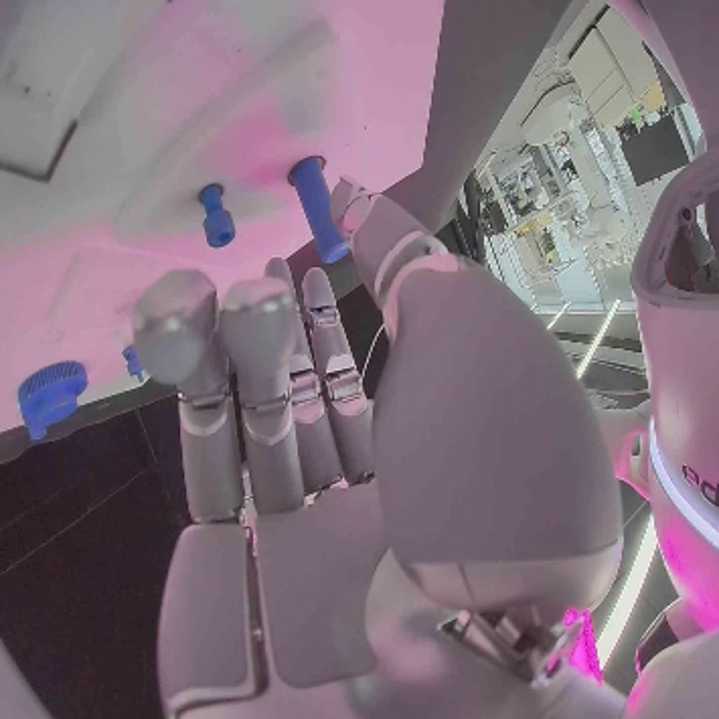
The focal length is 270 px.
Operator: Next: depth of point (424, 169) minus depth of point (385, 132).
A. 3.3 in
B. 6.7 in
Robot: A
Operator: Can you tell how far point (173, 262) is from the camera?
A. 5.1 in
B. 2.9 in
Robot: A
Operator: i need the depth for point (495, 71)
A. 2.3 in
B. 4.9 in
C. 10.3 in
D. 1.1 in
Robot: B
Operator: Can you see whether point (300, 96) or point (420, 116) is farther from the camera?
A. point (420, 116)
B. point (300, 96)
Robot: A
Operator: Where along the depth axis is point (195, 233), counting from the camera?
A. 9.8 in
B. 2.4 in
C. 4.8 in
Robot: C
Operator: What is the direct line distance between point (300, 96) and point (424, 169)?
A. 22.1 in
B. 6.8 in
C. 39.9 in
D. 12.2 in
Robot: B
